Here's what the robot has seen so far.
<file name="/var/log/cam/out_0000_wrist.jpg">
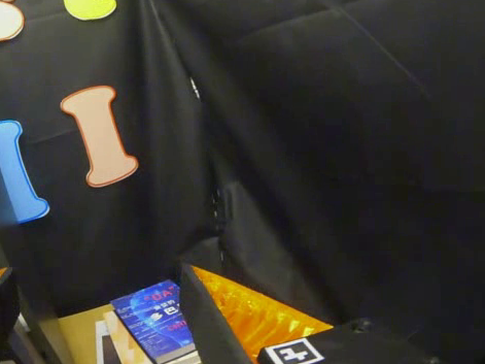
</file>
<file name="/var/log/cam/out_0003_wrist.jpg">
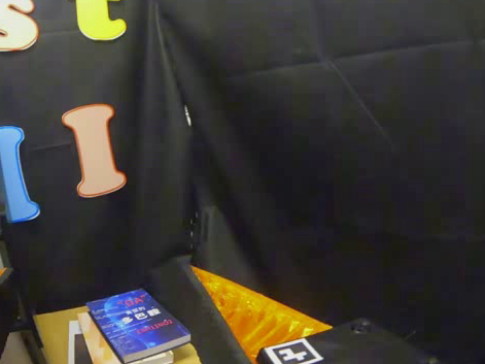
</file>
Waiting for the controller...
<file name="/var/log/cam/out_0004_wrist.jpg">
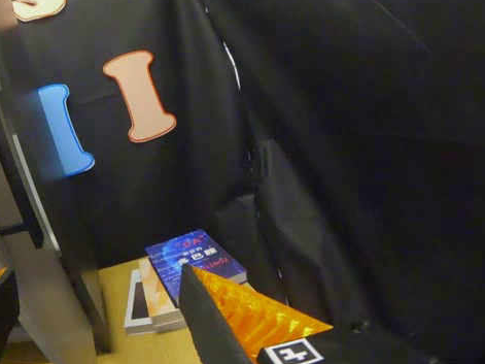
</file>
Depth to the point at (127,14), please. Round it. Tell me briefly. Approximately 91 centimeters.
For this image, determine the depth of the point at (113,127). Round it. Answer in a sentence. I'd estimate 96 centimeters.
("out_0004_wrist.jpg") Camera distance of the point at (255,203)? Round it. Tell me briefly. Roughly 117 centimeters from the viewpoint.
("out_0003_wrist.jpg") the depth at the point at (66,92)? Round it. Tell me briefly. Looks like 85 centimeters.
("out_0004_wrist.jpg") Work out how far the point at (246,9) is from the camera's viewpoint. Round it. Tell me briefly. 80 centimeters from the camera.
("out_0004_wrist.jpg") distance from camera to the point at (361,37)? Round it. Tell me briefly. 54 centimeters or so.
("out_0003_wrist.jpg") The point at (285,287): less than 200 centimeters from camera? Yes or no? Yes.
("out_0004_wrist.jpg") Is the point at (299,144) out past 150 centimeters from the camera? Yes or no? No.
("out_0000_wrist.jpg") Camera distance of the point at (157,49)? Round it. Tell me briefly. Roughly 95 centimeters from the viewpoint.
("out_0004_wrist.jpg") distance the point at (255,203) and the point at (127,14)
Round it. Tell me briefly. Just about 85 centimeters.
